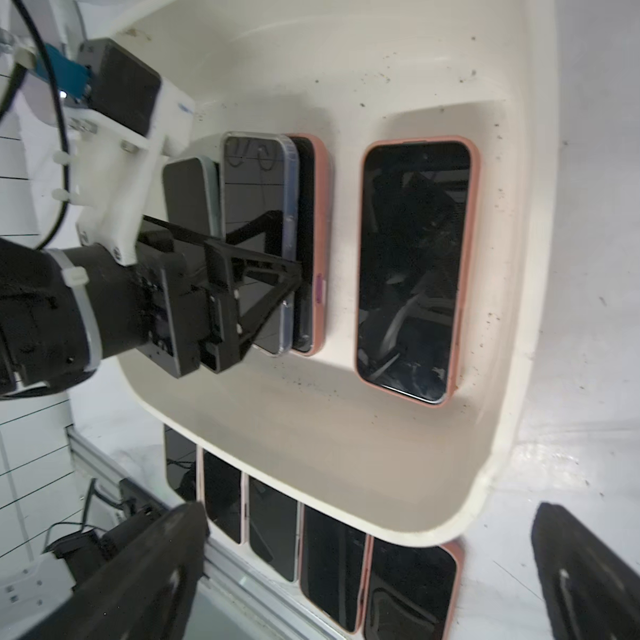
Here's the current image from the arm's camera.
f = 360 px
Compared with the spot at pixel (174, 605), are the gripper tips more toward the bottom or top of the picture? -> top
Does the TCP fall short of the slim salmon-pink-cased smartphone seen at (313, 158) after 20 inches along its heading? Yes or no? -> no
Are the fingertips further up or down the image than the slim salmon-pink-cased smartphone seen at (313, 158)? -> down
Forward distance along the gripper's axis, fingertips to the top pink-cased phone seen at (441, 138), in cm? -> roughly 15.3 centimetres
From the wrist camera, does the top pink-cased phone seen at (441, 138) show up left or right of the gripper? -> right
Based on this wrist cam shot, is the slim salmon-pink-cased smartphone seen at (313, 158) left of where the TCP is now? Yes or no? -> yes
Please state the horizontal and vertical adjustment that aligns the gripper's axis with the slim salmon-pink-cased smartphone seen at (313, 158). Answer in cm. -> left by 4.0 centimetres; up by 7.1 centimetres
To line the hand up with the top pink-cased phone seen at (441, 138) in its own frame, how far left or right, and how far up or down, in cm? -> right by 3.7 centimetres; up by 8.3 centimetres
